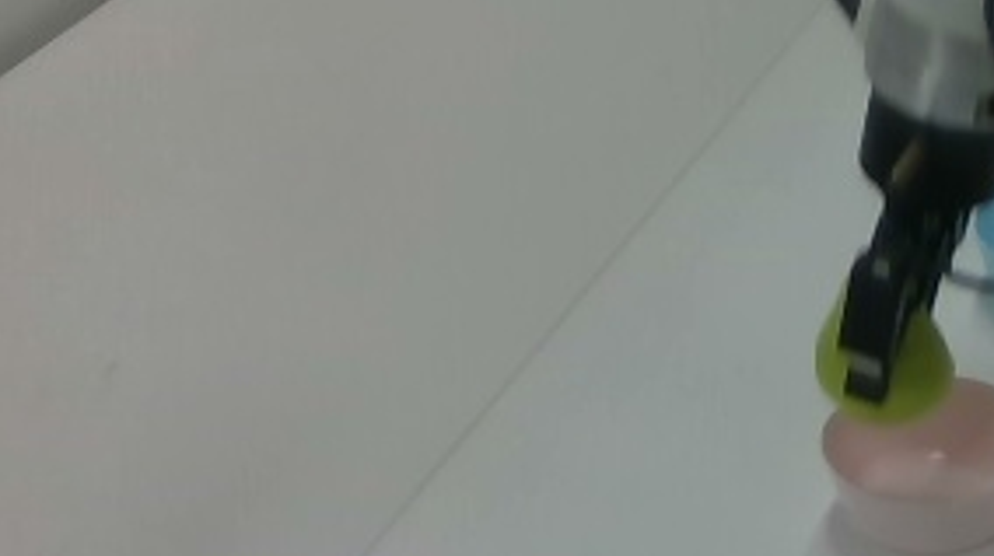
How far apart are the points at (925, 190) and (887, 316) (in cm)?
6.3
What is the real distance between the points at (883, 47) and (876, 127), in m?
0.047
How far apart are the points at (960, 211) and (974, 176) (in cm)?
2.0
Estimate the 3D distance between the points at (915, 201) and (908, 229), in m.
0.016
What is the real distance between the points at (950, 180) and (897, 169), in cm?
2.6
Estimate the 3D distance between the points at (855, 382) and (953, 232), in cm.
9.0
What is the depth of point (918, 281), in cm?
105.5
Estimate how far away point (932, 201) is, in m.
1.016
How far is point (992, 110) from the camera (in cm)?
97.9
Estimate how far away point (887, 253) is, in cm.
102.8
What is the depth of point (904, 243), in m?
1.035
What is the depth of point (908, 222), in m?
1.026
